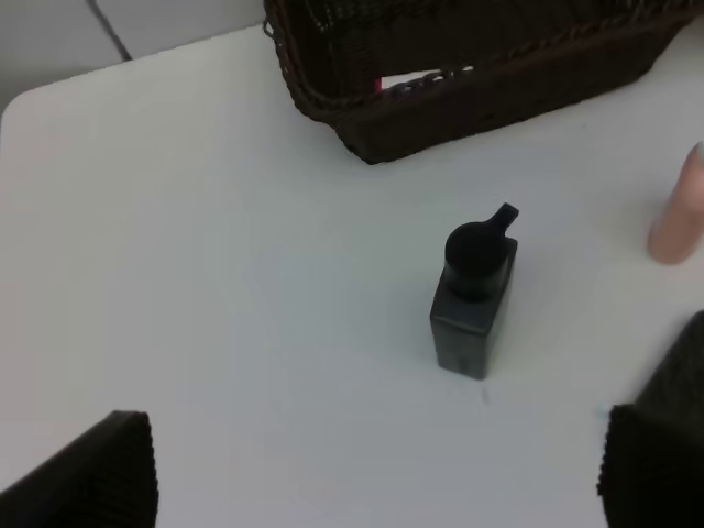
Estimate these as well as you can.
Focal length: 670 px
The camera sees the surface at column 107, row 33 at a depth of 60.6 cm.
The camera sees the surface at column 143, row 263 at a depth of 53.1 cm.
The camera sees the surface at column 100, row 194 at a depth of 56.6 cm.
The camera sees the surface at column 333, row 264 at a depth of 50.7 cm.
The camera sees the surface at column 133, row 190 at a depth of 56.3 cm.
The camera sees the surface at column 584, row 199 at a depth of 50.3 cm.
